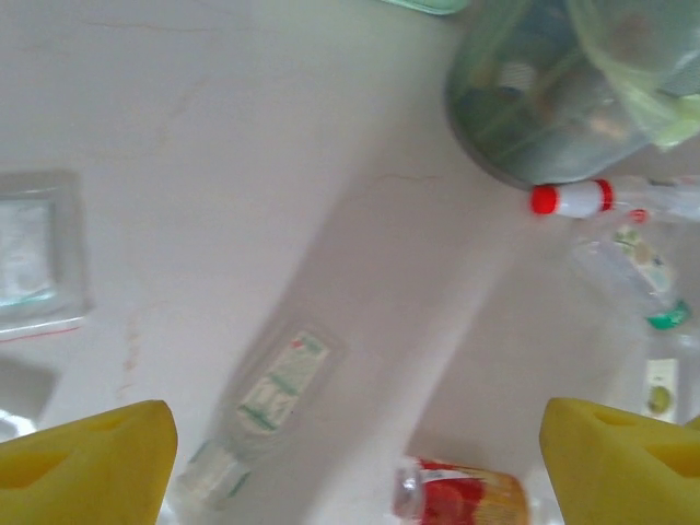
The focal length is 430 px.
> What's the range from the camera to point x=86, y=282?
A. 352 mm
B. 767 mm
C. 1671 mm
A
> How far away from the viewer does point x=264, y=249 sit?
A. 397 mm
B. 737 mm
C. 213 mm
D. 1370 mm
A
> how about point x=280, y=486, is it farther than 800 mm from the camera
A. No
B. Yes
A
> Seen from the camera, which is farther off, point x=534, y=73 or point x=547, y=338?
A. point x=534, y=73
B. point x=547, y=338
B
